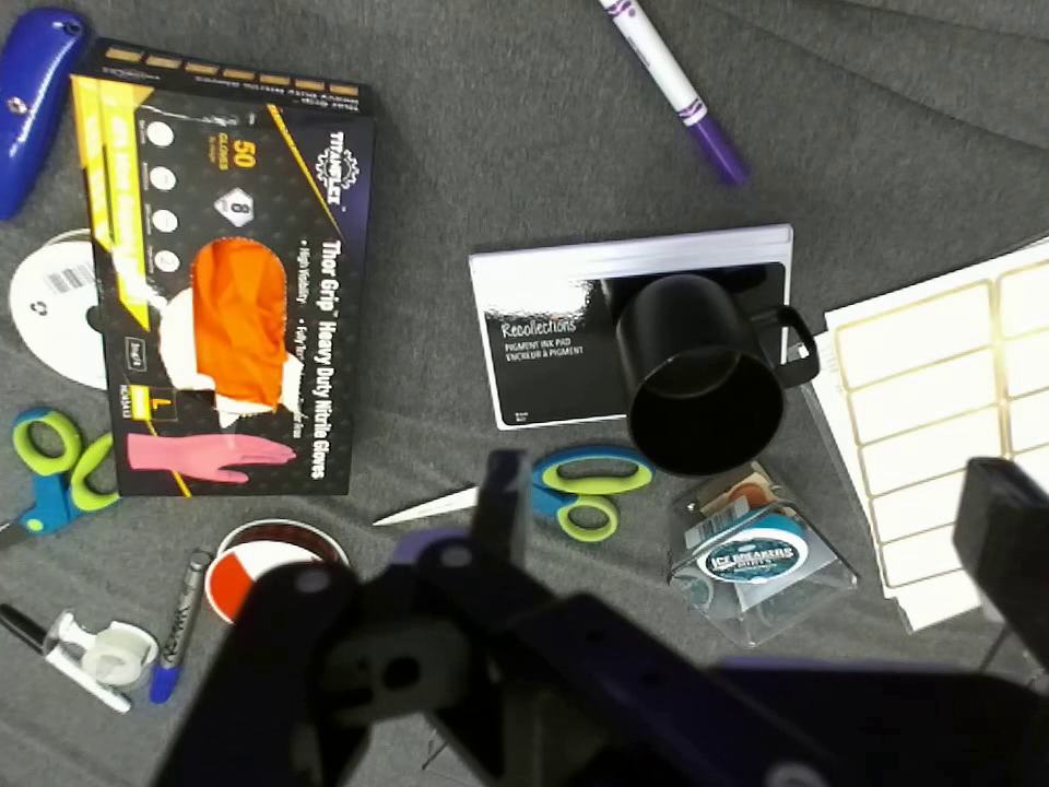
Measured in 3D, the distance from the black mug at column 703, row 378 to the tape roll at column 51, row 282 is 38.3cm.
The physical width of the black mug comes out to 10.2cm.
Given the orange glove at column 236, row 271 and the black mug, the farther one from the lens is the black mug.
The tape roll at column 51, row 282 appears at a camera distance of 46.2cm.
